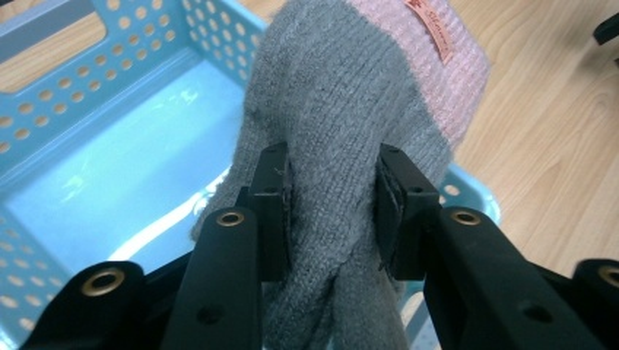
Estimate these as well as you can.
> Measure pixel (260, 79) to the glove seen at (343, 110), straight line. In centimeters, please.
roughly 4.4 centimeters
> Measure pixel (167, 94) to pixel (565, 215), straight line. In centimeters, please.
roughly 36.7 centimeters
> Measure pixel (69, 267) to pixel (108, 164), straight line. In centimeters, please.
roughly 7.9 centimeters
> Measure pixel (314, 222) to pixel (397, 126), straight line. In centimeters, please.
roughly 4.9 centimeters
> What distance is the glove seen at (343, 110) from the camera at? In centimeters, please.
roughly 9.8 centimeters
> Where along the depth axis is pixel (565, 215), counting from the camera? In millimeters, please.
roughly 276 millimeters
